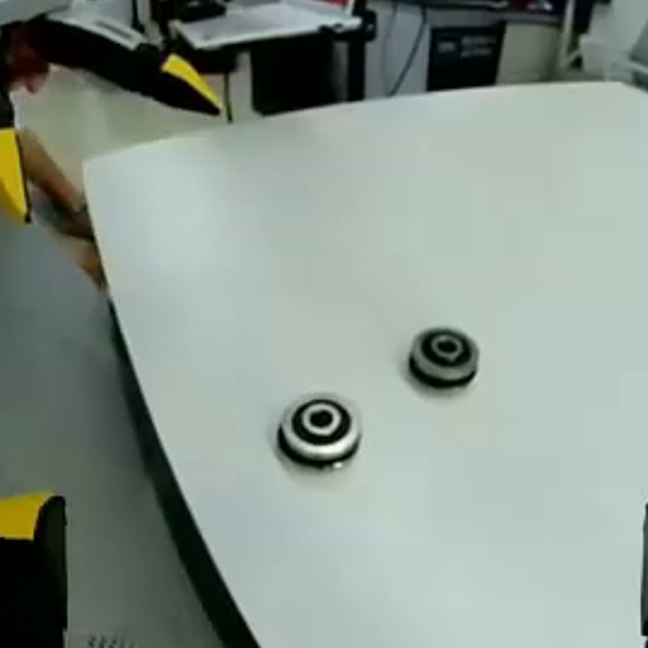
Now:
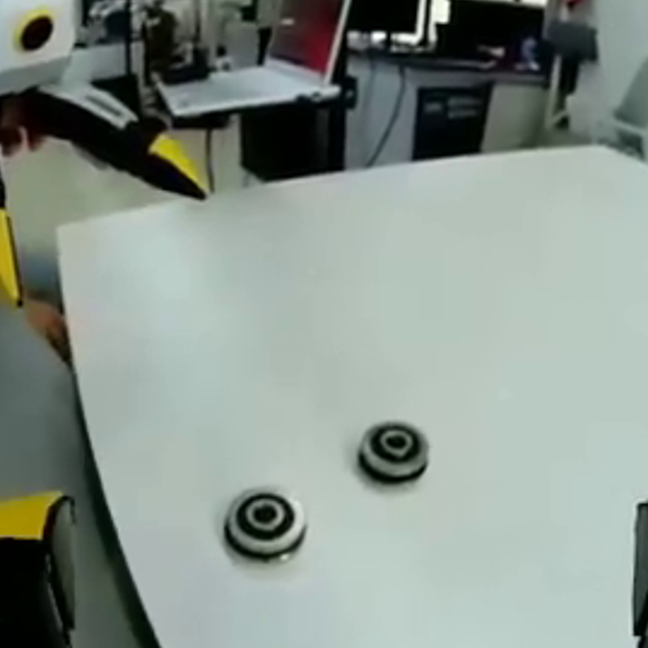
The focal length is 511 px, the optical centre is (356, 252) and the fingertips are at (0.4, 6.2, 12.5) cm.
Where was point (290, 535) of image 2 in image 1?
[346, 441]
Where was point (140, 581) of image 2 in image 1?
[189, 496]
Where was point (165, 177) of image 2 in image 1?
[180, 95]
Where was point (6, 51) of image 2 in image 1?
out of view
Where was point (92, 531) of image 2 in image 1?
[131, 451]
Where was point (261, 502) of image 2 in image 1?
[316, 407]
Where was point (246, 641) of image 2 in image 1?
[305, 554]
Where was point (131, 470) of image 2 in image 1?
[174, 385]
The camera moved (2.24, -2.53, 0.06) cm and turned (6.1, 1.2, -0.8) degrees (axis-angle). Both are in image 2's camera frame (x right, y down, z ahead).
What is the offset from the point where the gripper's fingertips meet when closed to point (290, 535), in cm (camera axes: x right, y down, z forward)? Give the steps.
Same point in image 1: (346, 441)
Lens distortion: too large to triangulate
Depth by eye ≈ 23.4 cm
Right of the camera ≈ -3.4 cm
Down from the camera ≈ 14.6 cm
Offset = (right, down, depth) − fingertips = (-3.4, 14.6, 23.4) − (0.4, 6.2, 12.5) = (-3.8, 8.4, 10.9) cm
Between the fingers? no
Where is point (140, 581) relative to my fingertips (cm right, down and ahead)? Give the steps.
Same point in image 1: (189, 496)
Lens distortion: too large to triangulate
Depth by eye ≈ 20.9 cm
Right of the camera ≈ -11.3 cm
Down from the camera ≈ 17.2 cm
Offset = (right, down, depth) − fingertips = (-11.3, 17.2, 20.9) − (0.4, 6.2, 12.5) = (-11.7, 11.0, 8.4) cm
Between the fingers? no
